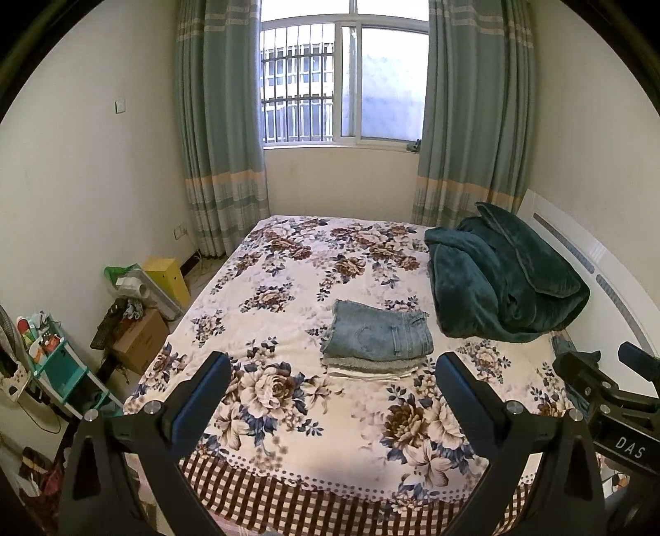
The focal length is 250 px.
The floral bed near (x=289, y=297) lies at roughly 1.1 metres from the camera.
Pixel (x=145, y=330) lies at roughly 1.2 metres from the camera.
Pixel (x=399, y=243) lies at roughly 1.4 metres from the camera.
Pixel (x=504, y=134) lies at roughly 1.2 metres from the camera.
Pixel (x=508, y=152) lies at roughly 1.3 metres from the camera.
